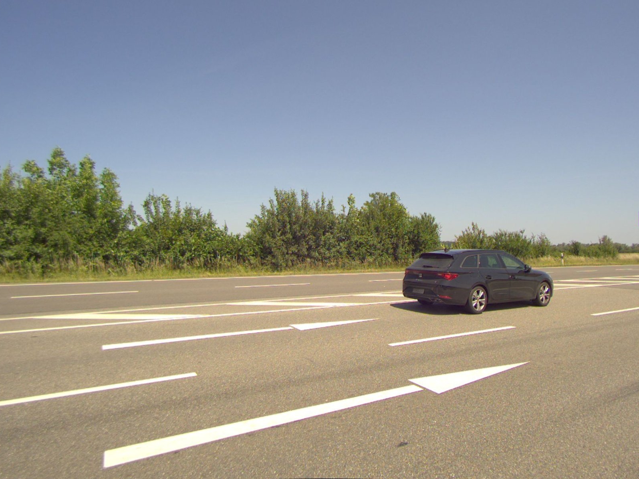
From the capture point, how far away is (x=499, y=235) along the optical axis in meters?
35.9

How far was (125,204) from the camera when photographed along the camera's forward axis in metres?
20.9

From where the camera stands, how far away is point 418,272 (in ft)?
26.9

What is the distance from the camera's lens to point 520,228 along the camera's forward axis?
1413 inches

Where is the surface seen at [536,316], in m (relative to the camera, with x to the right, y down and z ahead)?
(4.69, 1.59, 8.34)

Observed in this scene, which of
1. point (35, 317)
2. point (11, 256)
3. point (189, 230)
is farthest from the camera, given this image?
point (189, 230)

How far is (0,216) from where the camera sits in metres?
17.0

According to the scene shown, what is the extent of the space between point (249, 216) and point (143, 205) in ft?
19.5

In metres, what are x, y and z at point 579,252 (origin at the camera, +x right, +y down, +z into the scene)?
(28.18, 1.35, 41.79)

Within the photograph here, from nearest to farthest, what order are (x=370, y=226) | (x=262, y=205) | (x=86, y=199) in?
(x=86, y=199) < (x=262, y=205) < (x=370, y=226)

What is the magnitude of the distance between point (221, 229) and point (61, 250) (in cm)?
766

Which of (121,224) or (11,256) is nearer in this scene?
(11,256)

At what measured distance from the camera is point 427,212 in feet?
98.0

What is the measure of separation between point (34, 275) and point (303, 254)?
12.9 m

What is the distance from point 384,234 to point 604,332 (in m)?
20.3

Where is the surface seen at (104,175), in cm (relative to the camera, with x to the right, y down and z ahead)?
(-1111, -320, 2067)

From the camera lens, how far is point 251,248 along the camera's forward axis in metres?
22.7

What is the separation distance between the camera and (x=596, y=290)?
43.1 feet

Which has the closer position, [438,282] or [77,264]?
[438,282]

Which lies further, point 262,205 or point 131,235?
point 262,205

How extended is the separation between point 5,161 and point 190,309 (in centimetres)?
1660

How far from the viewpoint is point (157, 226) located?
68.9 ft

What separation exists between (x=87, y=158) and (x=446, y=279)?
64.6ft
